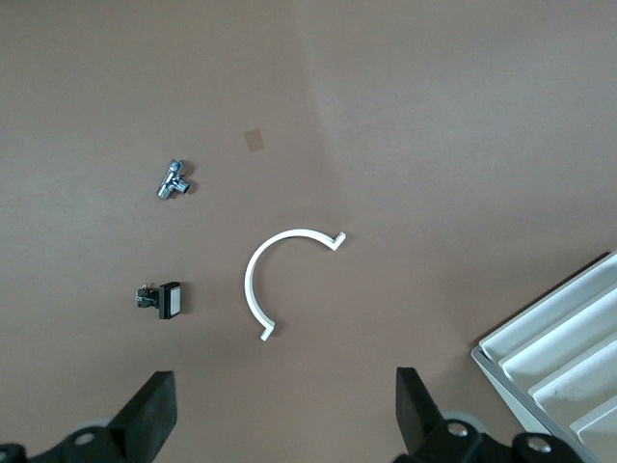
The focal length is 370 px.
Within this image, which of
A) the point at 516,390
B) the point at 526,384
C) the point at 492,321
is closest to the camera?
the point at 516,390

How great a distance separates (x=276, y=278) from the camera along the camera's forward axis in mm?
569

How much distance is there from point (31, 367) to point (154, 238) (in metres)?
0.29

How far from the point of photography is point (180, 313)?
575 mm

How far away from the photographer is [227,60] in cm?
54.1

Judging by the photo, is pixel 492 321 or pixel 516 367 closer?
pixel 516 367

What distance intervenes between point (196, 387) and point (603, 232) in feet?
2.19

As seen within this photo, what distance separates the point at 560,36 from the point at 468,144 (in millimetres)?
200

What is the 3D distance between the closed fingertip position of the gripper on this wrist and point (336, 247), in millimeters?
389

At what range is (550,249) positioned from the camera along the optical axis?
562mm

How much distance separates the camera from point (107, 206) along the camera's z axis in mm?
562

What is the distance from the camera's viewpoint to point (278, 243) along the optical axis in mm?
564

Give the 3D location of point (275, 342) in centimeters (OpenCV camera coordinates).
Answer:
(-5.6, 16.6, 57.8)

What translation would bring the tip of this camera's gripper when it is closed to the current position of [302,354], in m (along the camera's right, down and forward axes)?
(-0.004, 0.122, 0.415)

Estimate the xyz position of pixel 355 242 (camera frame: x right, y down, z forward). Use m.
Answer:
(0.066, 0.010, 0.564)

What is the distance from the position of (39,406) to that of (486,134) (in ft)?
2.66

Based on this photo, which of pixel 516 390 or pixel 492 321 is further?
pixel 492 321

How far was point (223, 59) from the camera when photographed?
541 millimetres

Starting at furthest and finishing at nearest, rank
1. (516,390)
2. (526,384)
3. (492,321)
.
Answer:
1. (492,321)
2. (526,384)
3. (516,390)

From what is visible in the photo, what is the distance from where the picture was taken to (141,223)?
1.849 ft

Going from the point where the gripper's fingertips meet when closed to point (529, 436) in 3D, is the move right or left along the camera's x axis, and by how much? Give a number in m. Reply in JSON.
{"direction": "right", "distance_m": 0.069}

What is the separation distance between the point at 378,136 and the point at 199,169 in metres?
0.27

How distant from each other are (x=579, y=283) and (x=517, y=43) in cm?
36.4

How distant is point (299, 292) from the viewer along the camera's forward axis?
1.873 feet

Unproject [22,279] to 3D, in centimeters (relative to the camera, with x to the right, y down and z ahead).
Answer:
(-44.6, 6.7, 57.2)

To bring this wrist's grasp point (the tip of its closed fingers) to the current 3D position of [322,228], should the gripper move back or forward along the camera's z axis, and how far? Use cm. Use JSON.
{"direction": "forward", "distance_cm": 39.8}

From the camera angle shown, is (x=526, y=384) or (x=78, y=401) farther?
(x=78, y=401)
